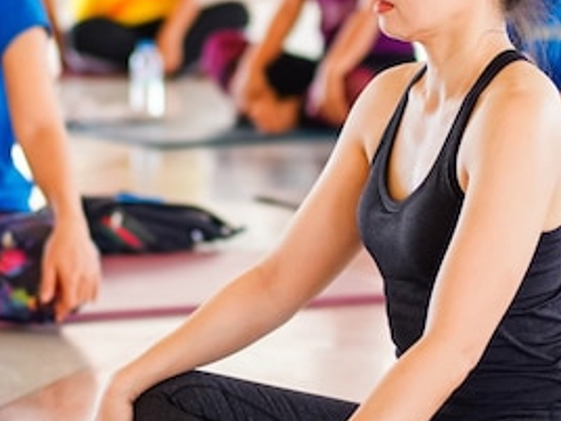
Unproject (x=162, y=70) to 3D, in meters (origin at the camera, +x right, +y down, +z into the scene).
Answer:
(-0.42, -0.50, 7.94)

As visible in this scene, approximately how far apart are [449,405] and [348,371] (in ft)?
3.98

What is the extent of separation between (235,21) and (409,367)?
20.9ft

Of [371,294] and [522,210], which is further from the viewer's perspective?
[371,294]

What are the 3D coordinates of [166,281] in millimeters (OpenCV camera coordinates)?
(-225, 141, 4392)

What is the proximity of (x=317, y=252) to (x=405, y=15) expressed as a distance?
33 centimetres

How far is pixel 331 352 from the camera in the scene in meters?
3.78

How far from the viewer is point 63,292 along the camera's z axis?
12.7ft

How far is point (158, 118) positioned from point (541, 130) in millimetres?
5027

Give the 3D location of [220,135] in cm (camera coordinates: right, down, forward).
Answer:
(-18, -23, 683)

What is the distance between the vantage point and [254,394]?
2.50 meters

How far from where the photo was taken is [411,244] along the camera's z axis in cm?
238

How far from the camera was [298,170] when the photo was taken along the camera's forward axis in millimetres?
6086

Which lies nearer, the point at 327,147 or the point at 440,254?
the point at 440,254

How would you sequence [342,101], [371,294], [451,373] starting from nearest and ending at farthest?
[451,373], [371,294], [342,101]

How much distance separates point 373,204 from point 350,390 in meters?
1.09

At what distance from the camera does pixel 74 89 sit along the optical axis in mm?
8067

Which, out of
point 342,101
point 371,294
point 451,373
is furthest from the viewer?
point 342,101

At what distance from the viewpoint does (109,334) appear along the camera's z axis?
3933mm

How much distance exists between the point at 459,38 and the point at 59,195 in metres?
1.58

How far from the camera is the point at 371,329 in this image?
3968 millimetres

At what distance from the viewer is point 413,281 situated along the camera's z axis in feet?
7.91

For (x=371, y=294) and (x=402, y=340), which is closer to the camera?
(x=402, y=340)
